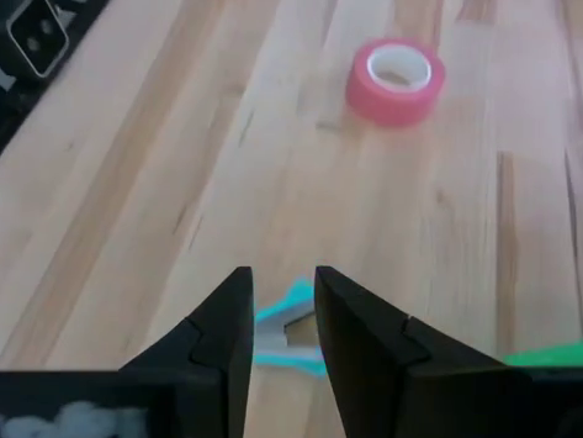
In the approach direction, what's the distance between the fingertips and the teal remover at (286, 332), in centimetres? -> 8.0 cm.
